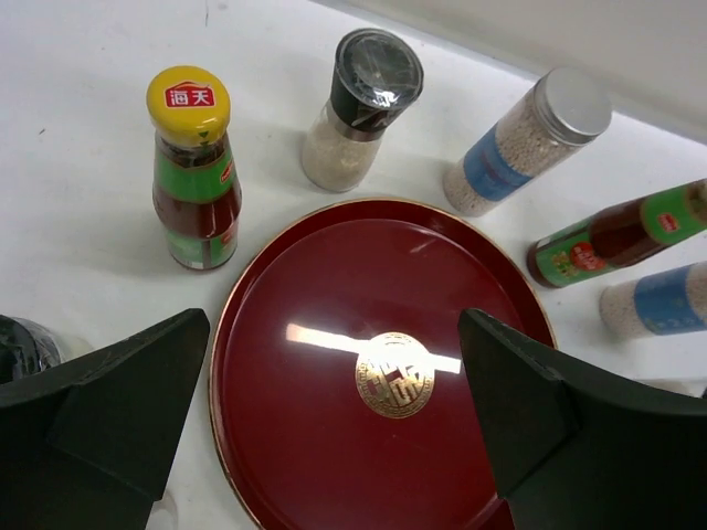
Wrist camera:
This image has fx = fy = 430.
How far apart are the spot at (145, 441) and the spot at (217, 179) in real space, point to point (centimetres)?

14.3

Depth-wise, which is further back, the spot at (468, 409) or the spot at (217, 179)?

spot at (468, 409)

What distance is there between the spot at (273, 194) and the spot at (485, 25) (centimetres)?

33.3

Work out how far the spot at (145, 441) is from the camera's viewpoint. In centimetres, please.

10.6

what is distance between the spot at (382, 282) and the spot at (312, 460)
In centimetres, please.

15.7

